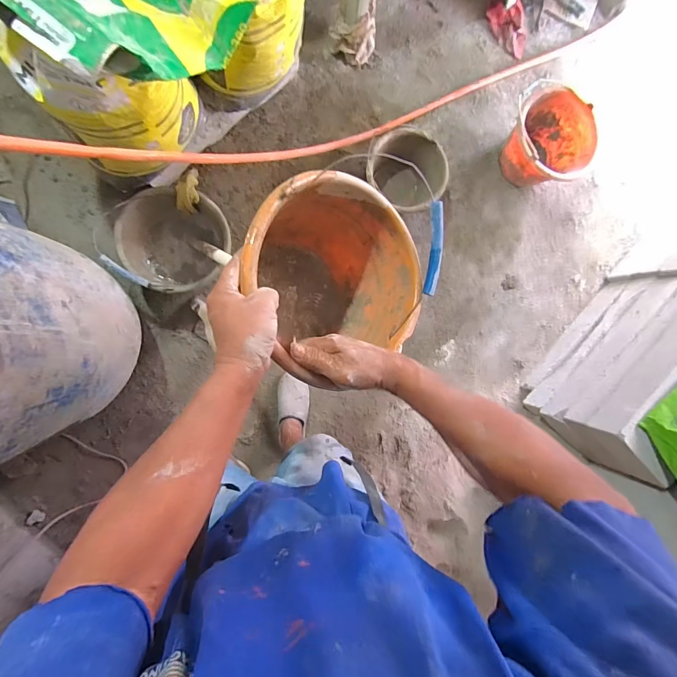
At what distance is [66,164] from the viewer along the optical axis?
114.5cm

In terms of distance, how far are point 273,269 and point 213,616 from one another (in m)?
0.481

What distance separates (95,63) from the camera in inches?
22.73

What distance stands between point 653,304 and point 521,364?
417 mm

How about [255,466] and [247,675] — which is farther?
[255,466]

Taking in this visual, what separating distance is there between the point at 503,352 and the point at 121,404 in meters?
1.307

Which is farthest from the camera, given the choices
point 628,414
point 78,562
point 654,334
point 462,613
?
point 654,334

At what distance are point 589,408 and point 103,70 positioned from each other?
1276mm

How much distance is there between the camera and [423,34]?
127.8cm

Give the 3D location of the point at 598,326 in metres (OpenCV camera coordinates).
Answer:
(0.866, -0.042, 1.269)

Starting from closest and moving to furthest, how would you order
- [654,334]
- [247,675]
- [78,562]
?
[247,675]
[78,562]
[654,334]

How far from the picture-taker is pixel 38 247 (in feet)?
2.251

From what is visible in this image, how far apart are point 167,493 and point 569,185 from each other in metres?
1.565

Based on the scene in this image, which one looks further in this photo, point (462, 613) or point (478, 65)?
point (478, 65)

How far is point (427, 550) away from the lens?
3.804 feet

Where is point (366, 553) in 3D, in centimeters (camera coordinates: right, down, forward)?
(2.2, 17.0, 30.0)

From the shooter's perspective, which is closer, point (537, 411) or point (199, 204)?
point (199, 204)

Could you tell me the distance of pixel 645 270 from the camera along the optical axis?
1.309 m

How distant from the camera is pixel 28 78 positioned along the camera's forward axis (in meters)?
0.700

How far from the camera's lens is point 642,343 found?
1.070 meters

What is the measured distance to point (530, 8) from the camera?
131.1 centimetres

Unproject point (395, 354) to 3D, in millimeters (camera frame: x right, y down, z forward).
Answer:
(64, 19, 432)

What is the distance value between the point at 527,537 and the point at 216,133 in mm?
1264
